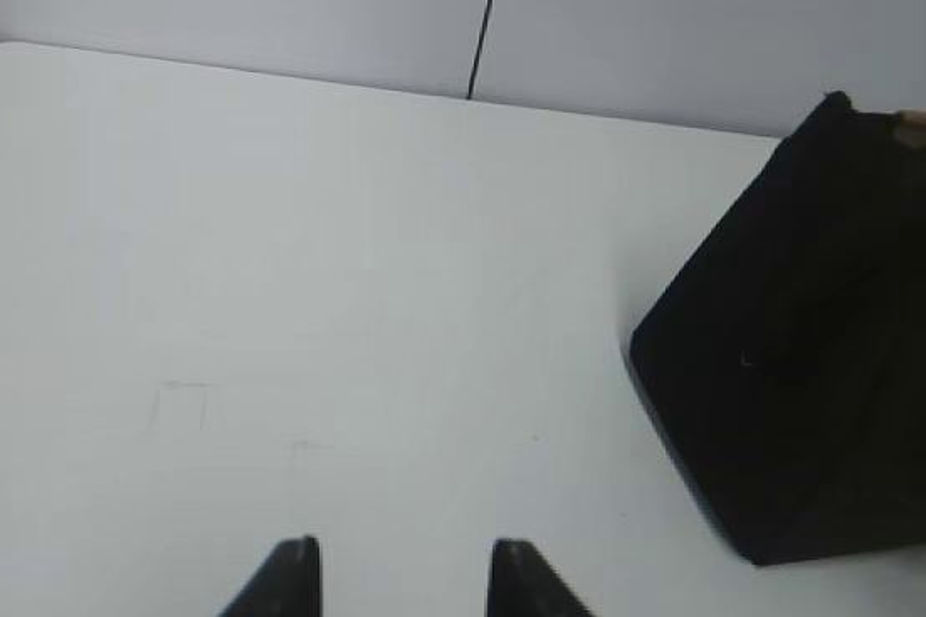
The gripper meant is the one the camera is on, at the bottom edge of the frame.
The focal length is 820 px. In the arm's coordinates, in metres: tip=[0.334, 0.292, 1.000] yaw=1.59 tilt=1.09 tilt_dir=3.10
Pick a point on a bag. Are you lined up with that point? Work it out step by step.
Bag: pixel (790, 352)
Where the gripper would land if lowered vertically: below the picture
Error right in the picture ≈ 0.195 m
Error up in the picture ≈ 0.206 m
Picture right, in the arm's axes = (cos(yaw), sin(yaw)) = (cos(1.59), sin(1.59)) = (-0.019, 1.000)
Picture up, in the arm's axes = (-sin(yaw), cos(yaw)) = (-1.000, -0.019)
Move = error right · picture right + error up · picture up = 0.195 · (-0.019, 1.000) + 0.206 · (-1.000, -0.019) = (-0.210, 0.191) m
Goal = tip + move = (0.334, 0.292) + (-0.210, 0.191) = (0.124, 0.483) m
Length of the move = √((-0.210)² + 0.191²) = 0.284 m
Lined up (within 0.02 m)? 0.284 ≥ 0.02, so no
